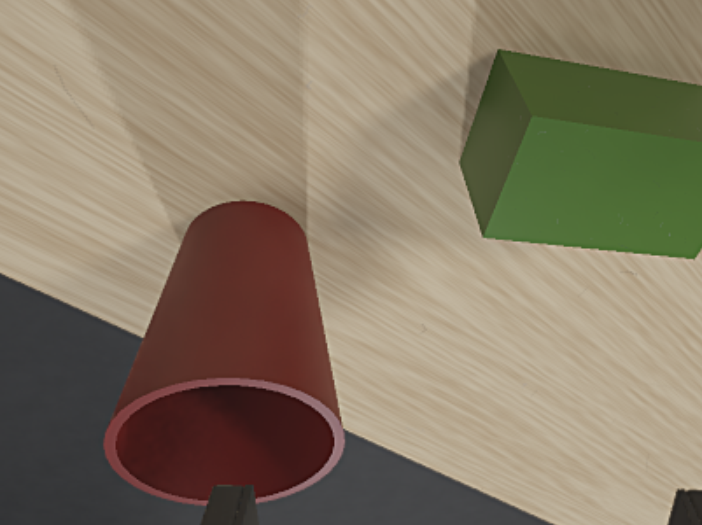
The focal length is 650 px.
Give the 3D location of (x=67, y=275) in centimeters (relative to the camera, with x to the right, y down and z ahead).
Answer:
(-10.9, 0.5, 26.5)

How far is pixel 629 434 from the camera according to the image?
0.380 meters

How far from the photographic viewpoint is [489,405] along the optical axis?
1.139 feet

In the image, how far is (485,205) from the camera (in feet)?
0.677

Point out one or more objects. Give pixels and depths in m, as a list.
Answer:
- block (603, 158): 0.187 m
- cup (231, 335): 0.187 m

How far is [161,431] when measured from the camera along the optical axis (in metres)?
0.220

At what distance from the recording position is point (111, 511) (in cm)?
181.0

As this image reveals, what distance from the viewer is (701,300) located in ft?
0.983

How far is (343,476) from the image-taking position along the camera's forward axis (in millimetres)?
1783

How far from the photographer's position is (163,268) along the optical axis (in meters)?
0.265

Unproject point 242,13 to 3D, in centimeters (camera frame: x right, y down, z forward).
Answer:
(-3.2, -7.5, 19.6)
